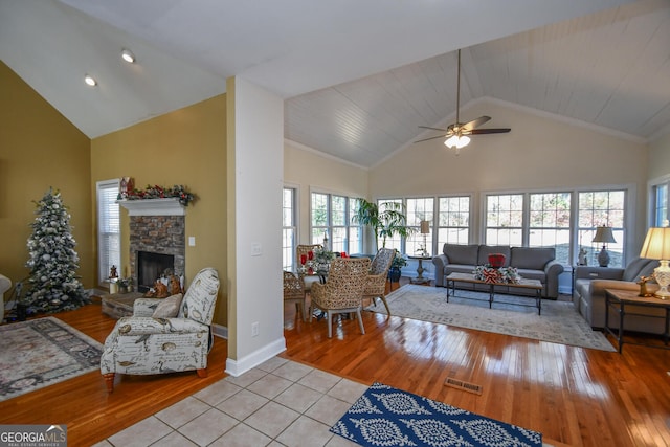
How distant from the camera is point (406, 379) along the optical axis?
8.65 feet

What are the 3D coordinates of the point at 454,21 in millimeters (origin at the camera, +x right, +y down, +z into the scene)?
(833, -1404, 1983)

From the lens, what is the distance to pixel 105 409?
2209 millimetres

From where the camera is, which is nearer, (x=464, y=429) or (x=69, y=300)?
(x=464, y=429)

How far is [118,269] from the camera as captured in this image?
5090 millimetres

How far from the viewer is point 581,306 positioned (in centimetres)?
429

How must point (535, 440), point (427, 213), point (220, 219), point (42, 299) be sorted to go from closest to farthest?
1. point (535, 440)
2. point (220, 219)
3. point (42, 299)
4. point (427, 213)

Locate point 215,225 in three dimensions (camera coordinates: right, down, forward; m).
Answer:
(-1.50, 0.03, 3.58)

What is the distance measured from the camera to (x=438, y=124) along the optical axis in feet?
23.0

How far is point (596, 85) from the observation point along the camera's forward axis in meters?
4.00

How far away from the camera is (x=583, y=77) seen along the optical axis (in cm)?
396

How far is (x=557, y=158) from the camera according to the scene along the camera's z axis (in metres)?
5.85

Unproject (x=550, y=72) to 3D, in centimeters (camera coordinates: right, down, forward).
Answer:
(320, -224, 425)

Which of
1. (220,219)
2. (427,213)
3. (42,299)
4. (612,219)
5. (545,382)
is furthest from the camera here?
(427,213)

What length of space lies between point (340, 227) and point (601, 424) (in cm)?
554

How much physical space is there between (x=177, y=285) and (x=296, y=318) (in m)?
1.72

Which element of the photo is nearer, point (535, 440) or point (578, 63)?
point (535, 440)

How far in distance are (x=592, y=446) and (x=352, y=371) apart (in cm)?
176

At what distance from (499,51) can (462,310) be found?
4022mm

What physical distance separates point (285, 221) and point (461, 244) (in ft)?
13.6

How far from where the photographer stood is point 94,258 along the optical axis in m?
5.50

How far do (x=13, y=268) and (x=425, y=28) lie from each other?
22.3 feet
